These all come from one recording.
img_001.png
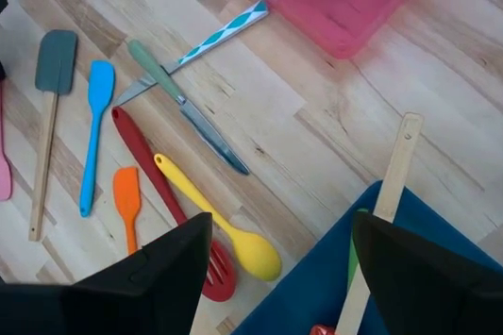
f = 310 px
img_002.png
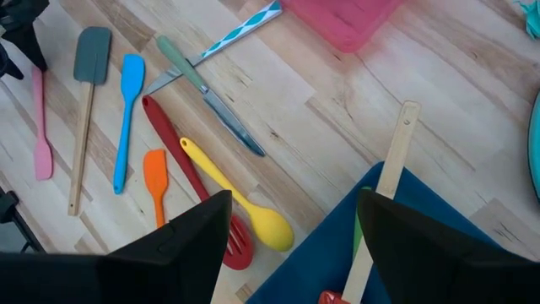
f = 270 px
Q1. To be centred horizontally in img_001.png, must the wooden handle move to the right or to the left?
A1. Right

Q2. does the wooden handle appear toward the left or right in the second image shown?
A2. Left

